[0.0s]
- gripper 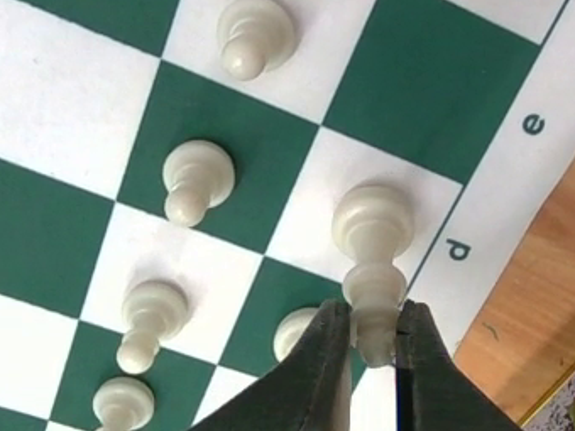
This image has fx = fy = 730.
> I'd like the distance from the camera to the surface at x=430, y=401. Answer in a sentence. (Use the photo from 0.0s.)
The surface at x=430, y=401 sits about 8.8 cm away.
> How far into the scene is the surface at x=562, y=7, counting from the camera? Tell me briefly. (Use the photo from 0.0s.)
Estimated at 14.8 cm.
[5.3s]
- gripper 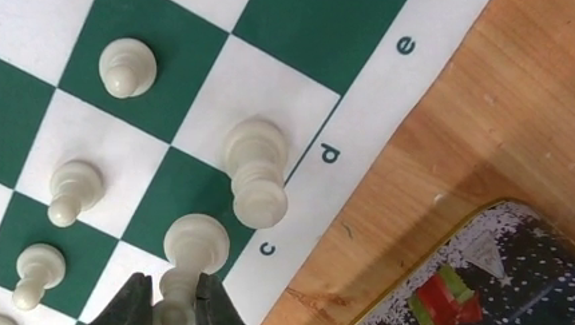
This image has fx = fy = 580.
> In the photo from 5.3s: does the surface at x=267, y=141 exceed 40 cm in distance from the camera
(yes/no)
No
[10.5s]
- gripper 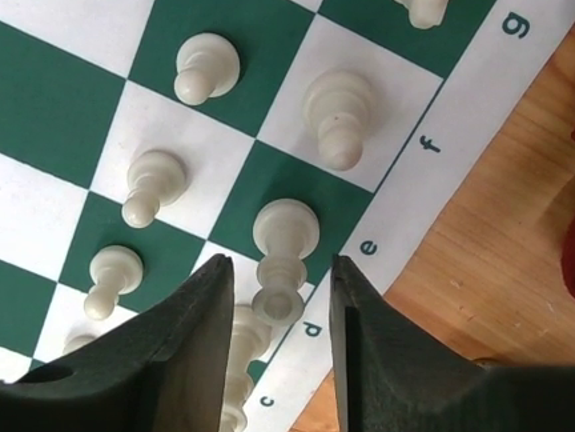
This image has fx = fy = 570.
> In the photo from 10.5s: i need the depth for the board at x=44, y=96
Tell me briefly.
Somewhere near 15.3 cm.
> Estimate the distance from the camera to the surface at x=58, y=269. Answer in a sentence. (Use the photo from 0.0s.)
The depth is 19.0 cm.
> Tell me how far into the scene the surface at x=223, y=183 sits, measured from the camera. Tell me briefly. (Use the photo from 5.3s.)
Roughly 17.8 cm.
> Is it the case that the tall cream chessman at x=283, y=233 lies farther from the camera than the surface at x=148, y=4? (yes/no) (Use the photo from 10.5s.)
Yes
